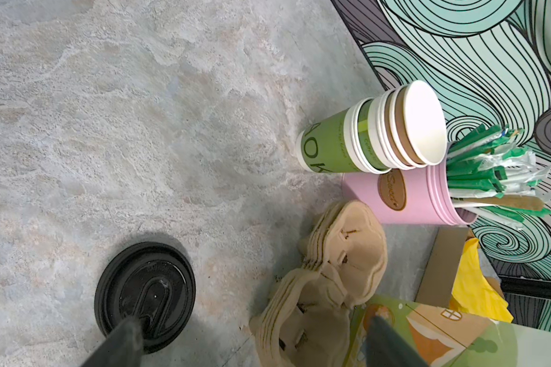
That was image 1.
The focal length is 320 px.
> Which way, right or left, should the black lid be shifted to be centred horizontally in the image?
right
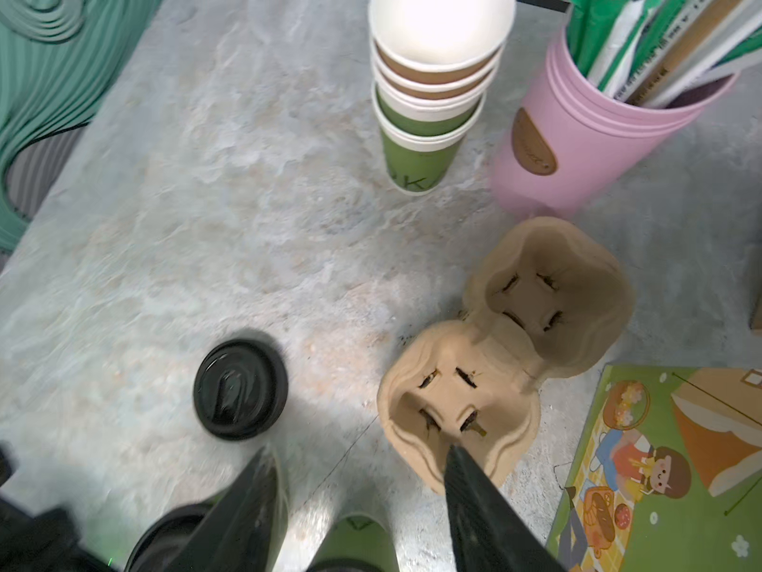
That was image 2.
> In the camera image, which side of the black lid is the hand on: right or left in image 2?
right
